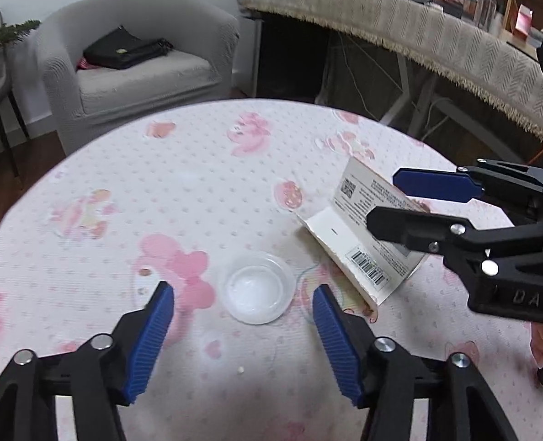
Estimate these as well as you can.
How much deeper does the tabletop located at x=162, y=188 sit in the image than the plastic lid located at x=259, y=289 in meters? Number only.
0.043
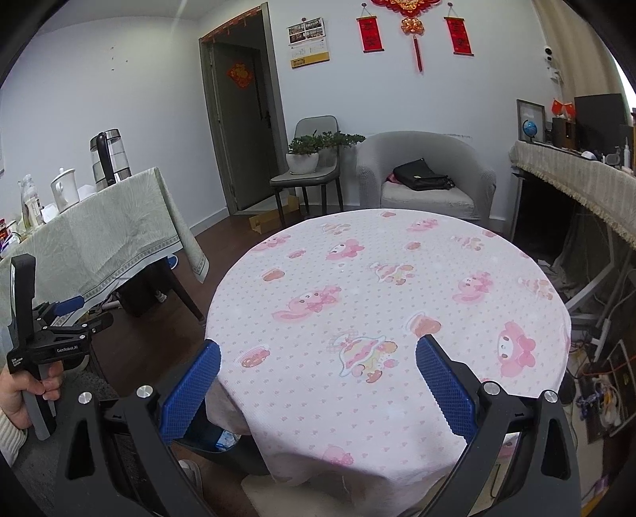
How much deeper does point x=243, y=228 sit in the image than point x=251, y=378 in meters? Number only.
1.848
